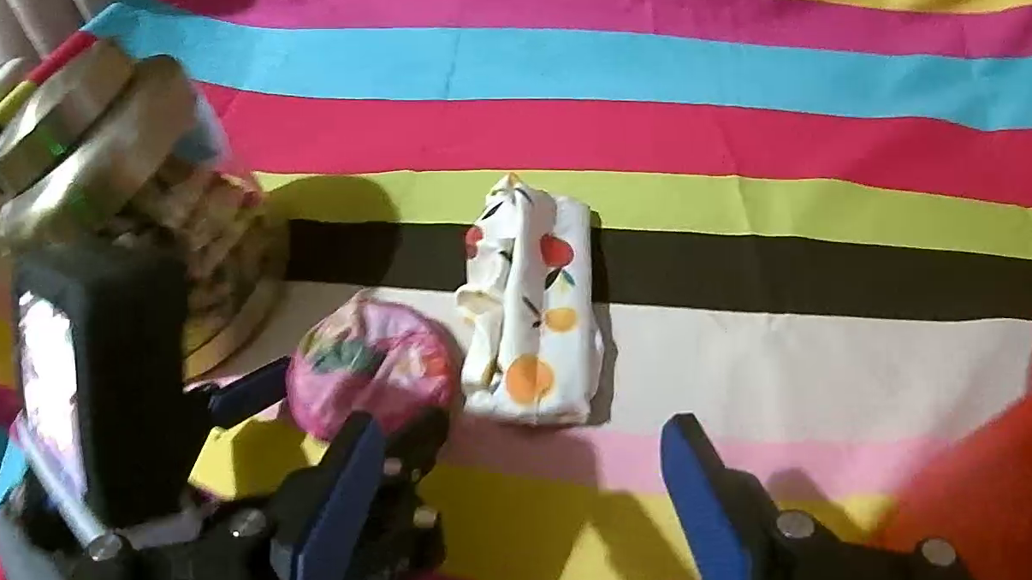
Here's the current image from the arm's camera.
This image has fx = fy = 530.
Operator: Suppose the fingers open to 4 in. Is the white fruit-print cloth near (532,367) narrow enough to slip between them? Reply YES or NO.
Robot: YES
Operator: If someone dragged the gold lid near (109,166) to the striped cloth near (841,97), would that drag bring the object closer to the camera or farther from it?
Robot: farther
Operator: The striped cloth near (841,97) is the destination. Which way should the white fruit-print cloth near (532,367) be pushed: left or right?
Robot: right
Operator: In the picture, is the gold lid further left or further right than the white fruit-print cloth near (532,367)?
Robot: left
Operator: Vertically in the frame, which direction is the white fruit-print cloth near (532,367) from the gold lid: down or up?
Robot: down
